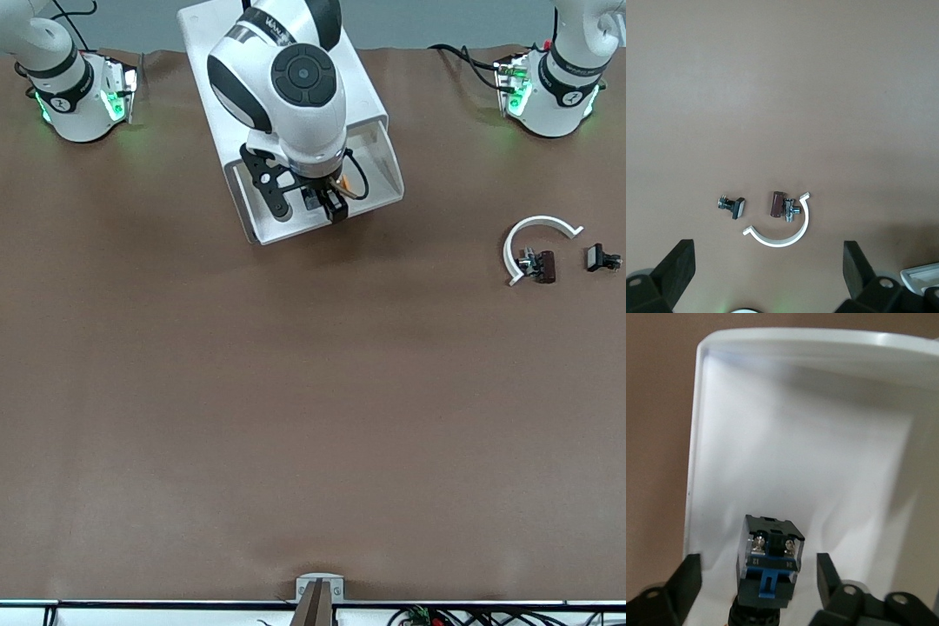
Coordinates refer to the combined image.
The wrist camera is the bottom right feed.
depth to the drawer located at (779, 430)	148 millimeters
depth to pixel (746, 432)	142 millimeters
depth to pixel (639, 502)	343 millimeters
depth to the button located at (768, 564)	127 millimeters
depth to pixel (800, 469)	157 millimeters
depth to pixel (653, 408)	320 millimeters
